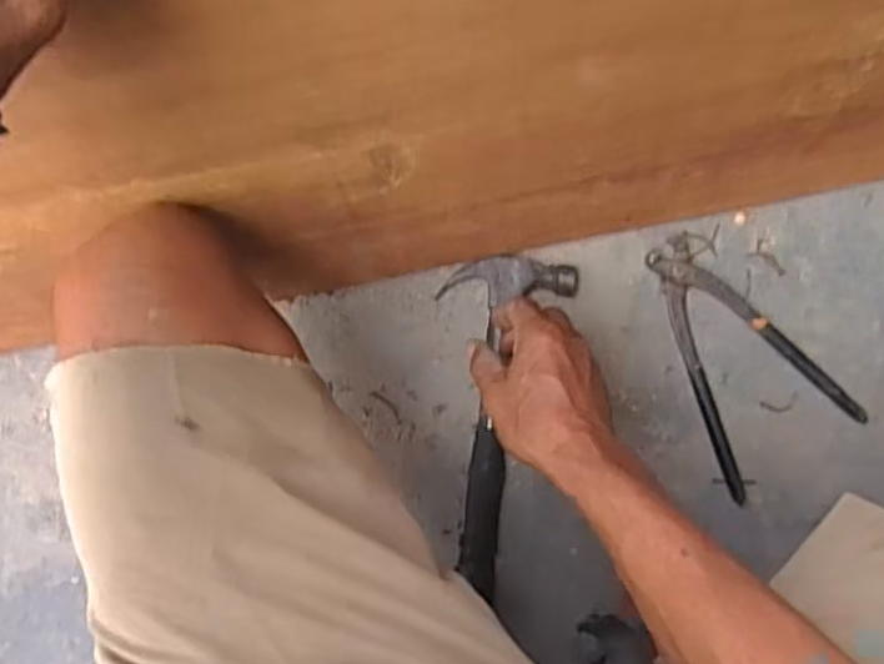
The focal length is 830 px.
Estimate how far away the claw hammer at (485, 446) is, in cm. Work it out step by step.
Edges: (572, 265), (483, 598)
Real size across the view: about 28.5 cm
Size in pixels = sqrt((572 - 483)^2 + (598 - 265)^2) = 345 px
Distance from the camera = focal length * real size / size in pixels = 830 * 28.5 / 345 = 68.6 cm
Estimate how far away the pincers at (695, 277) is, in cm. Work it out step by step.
Edges: (682, 232), (740, 506)
Real size across the view: about 22.6 cm
Size in pixels = sqrt((740 - 682)^2 + (506 - 232)^2) = 280 px
Distance from the camera = focal length * real size / size in pixels = 830 * 22.6 / 280 = 67.0 cm
